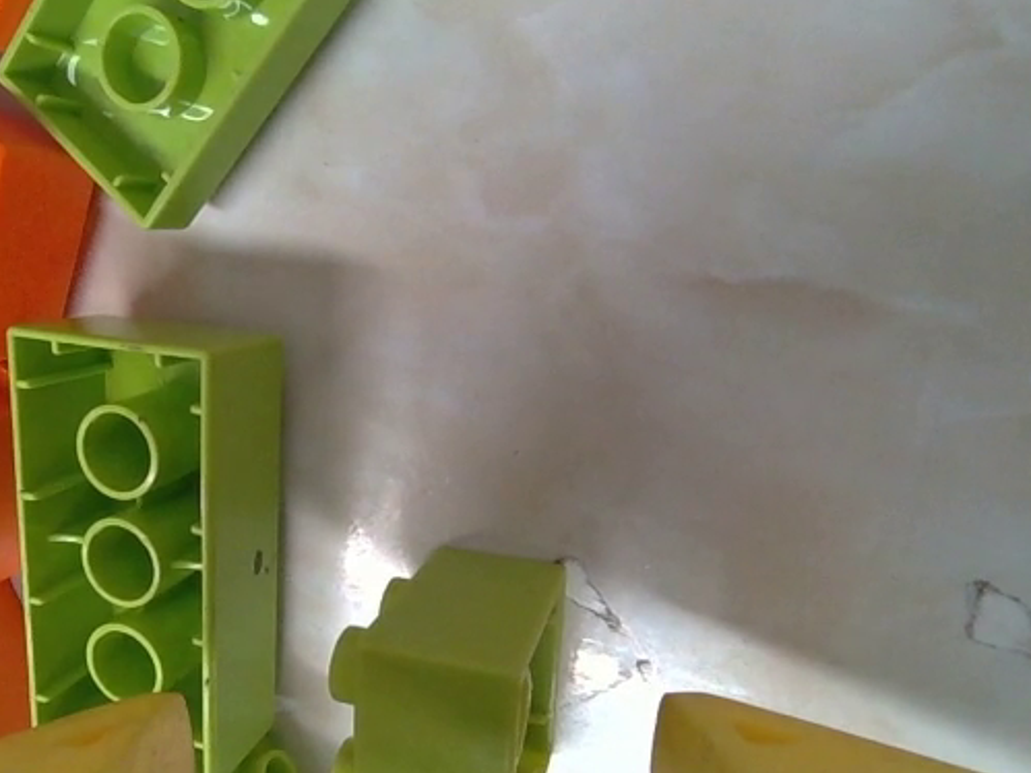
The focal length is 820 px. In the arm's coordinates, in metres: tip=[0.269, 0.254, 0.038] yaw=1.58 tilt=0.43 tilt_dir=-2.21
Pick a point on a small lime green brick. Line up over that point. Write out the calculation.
Small lime green brick: pixel (449, 707)
Spot straight below the gripper: (423, 733)
Gap right in the image ≈ 0.004 m
Gap up in the image ≈ 0.006 m
Image right, in the arm's axes = (cos(yaw), sin(yaw)) = (cos(1.58), sin(1.58)) = (-0.009, 1.000)
Image up, in the arm's axes = (-sin(yaw), cos(yaw)) = (-1.000, -0.009)
Move = gap right × image right + gap up × image up = 0.004 × (-0.009, 1.000) + 0.006 × (-1.000, -0.009) = (-0.006, 0.004) m
Target = tip + move = (0.269, 0.254) + (-0.006, 0.004) = (0.263, 0.258) m
Distance to move = √((-0.006)² + 0.004²) = 0.007 m
Lined up to begin with (within 0.02 m)? 0.007 < 0.02, so yes
